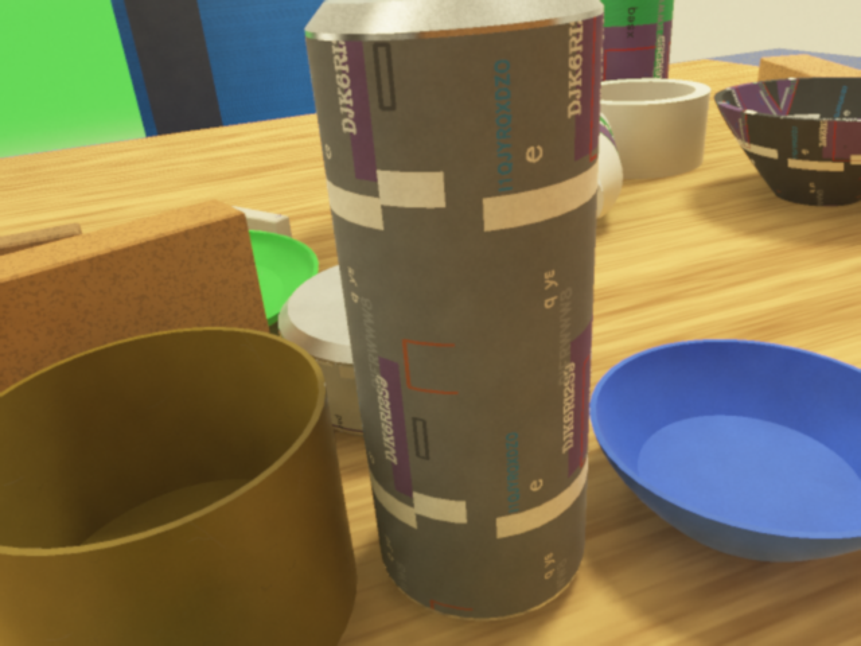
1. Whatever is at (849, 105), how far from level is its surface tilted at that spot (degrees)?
56
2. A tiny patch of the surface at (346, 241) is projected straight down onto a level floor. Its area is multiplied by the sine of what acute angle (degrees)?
1
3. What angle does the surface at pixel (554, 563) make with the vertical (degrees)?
0
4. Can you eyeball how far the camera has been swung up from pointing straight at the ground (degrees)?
63
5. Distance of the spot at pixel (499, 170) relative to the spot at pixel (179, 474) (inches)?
5.6
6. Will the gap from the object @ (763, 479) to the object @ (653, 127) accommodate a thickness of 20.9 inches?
no
